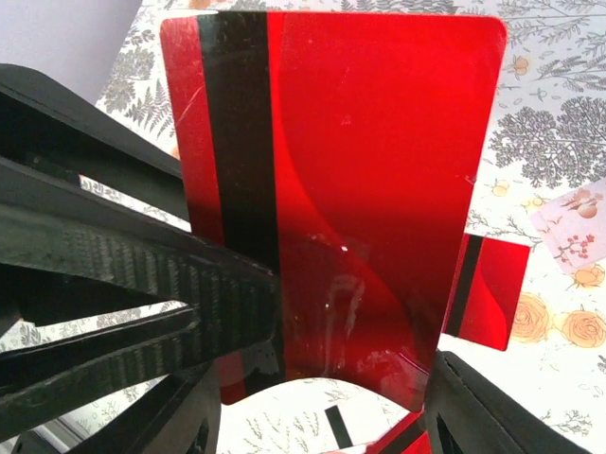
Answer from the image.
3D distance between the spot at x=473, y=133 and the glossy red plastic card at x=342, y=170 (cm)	2.3
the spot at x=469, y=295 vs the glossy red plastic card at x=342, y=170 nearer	glossy red plastic card at x=342, y=170
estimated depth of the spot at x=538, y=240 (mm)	312
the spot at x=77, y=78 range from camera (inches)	24.6
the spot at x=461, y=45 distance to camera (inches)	2.4
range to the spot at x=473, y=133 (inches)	2.6
